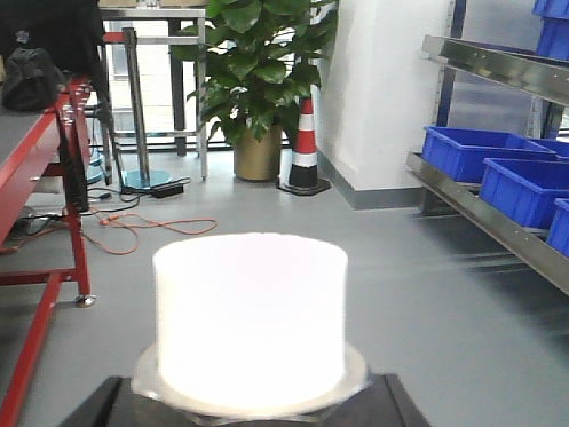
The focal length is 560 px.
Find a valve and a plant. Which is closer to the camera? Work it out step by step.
Valve: pixel (250, 345), depth ≈ 9.1 cm
Plant: pixel (255, 69), depth ≈ 283.6 cm
Compare the depths: 9.1 < 283.6
Closer to the camera: valve
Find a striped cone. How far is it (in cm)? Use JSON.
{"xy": [303, 143], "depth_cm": 301.4}
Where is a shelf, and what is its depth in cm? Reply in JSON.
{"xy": [507, 237], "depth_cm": 201.6}
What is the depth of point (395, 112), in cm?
269.1
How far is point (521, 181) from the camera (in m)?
1.982
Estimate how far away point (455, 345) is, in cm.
193.4
